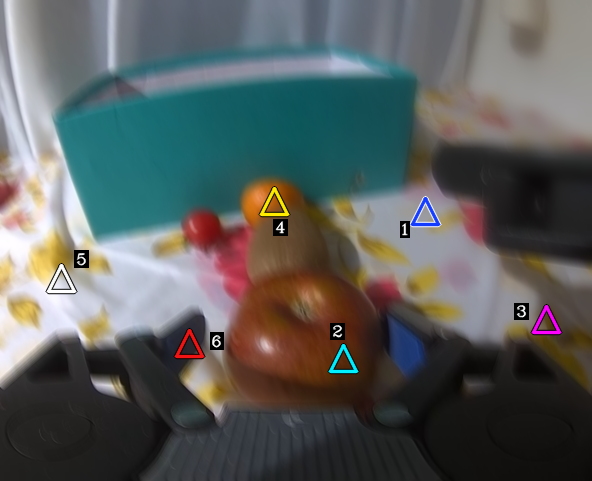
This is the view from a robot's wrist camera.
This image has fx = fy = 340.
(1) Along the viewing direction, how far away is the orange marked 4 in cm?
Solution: 23.3
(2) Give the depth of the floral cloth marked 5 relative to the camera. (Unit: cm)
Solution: 20.5
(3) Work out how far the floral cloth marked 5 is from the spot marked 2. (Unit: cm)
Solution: 21.0
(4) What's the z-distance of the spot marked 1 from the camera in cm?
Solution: 27.7
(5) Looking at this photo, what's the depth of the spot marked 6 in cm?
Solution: 11.6
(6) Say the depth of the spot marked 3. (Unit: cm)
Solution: 17.7
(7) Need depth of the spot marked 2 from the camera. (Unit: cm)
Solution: 10.6
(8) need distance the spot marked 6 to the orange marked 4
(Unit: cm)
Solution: 13.5
